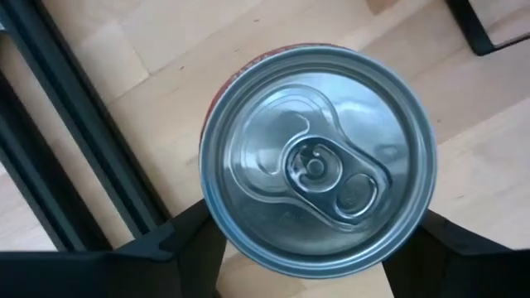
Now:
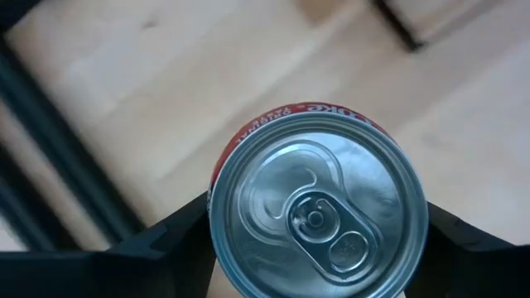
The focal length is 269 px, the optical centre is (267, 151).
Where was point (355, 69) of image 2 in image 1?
[413, 66]
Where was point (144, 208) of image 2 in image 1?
[164, 189]
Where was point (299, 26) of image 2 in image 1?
[357, 12]
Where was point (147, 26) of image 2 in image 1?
out of view
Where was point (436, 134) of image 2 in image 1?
[490, 148]
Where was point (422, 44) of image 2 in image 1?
[492, 47]
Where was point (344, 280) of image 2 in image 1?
moved
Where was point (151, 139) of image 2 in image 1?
[179, 117]
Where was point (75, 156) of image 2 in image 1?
[98, 126]
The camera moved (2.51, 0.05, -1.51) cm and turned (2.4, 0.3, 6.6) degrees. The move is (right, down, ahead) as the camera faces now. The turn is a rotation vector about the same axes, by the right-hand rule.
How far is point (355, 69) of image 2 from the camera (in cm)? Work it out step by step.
Same point in image 1: (413, 66)
Lens distortion: small
Without the rotation = (413, 66) rotated by (-2.4, -0.3, -6.6) degrees = (399, 63)
Disparity in x = 399 − 355 = 44 px
Pixels from centre = 399 − 267 = 132 px
Depth = (focal length × move right − pixels from centre × move ahead) / disparity = (269 × 2.51 − 132 × (-1.51)) / 44 = (675.19 − (-199.32)) / 44 = 874.51 / 44 = 19.9 cm
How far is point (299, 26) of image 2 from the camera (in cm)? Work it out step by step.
Same point in image 1: (357, 12)
Lens distortion: small
Without the rotation = (357, 12) rotated by (-2.4, -0.3, -6.6) degrees = (338, 17)
Disparity in x = 338 − 299 = 39 px
Pixels from centre = 338 − 267 = 71 px
Depth = (focal length × move right − pixels from centre × move ahead) / disparity = (269 × 2.51 − 71 × (-1.51)) / 39 = (675.19 − (-107.21)) / 39 = 782.4 / 39 = 20.1 cm
